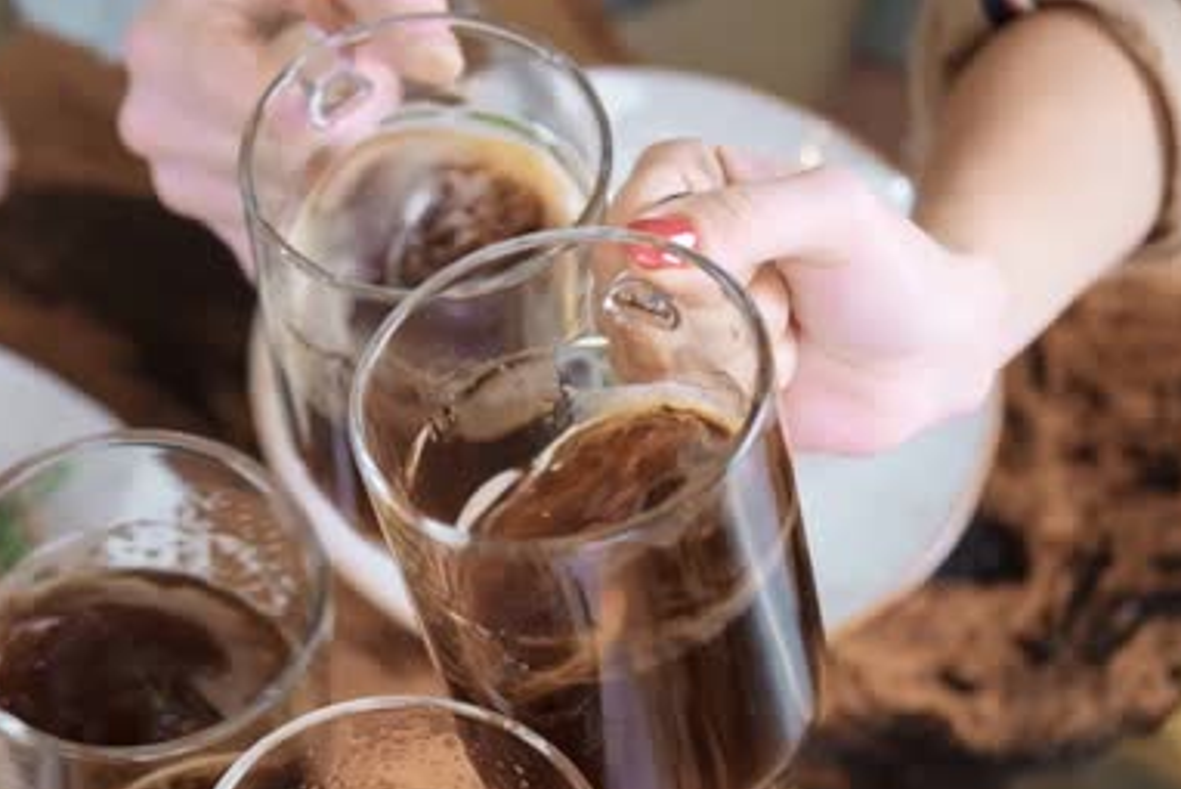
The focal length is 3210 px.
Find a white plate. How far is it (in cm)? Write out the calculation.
Position in the image: (839, 496)
Edges: (258, 341), (993, 428)
Apparent size = sqrt((993 - 258)^2 + (428 - 341)^2) = 740 px
Real size ≈ 23.6 cm
Depth = focal length * real size / apparent size = 3210 * 23.6 / 740 = 102.4 cm
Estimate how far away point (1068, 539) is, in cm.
101.8
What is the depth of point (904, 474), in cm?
102.7
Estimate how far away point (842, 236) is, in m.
0.850
